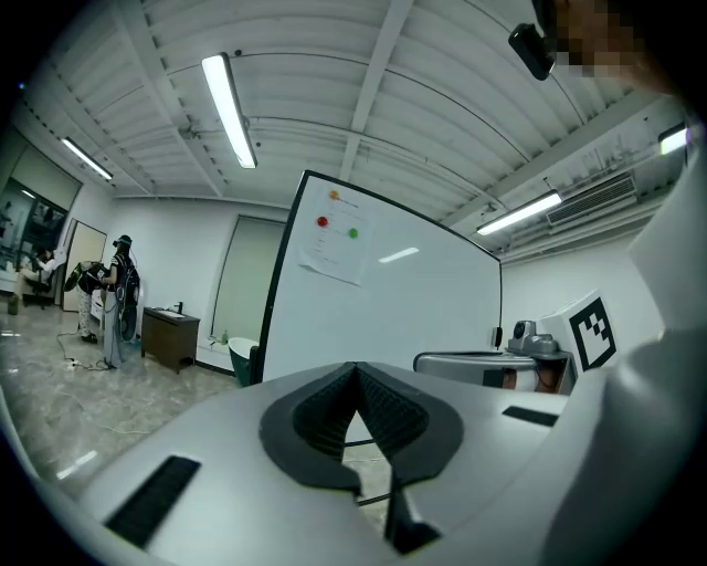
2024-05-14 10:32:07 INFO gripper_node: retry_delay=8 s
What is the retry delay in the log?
The logged retry delay is 8 s.
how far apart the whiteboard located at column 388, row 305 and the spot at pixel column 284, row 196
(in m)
Roughly 2.67 m.
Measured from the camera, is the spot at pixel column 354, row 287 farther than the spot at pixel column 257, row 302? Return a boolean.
False
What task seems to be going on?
A gripper is being held or moved in a room with its jaws empty, but the exact task isn't clear.
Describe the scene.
A wide fisheye view shows a pale gripper with dark jaws in front of a large board on which a sheet of paper is held by coloured round pieces. Behind it is a room with white walls, a shiny floor and long ceiling lights. People are standing on the left, near a dark brown cabinet.
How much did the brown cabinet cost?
Can't tell from the photo.
